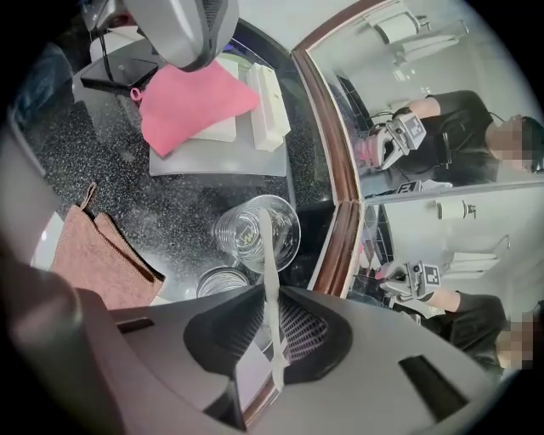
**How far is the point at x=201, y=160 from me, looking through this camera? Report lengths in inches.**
Somewhere near 5.4 in.

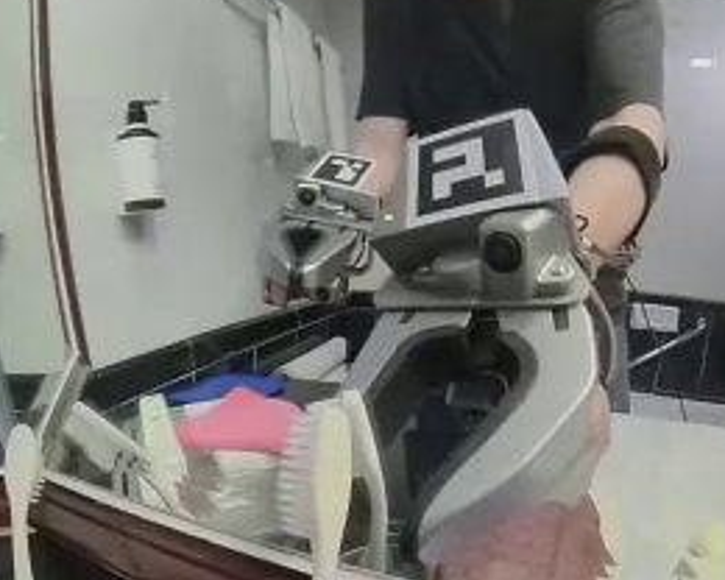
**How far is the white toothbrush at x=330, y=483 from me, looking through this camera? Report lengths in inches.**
Somewhere near 4.0 in.

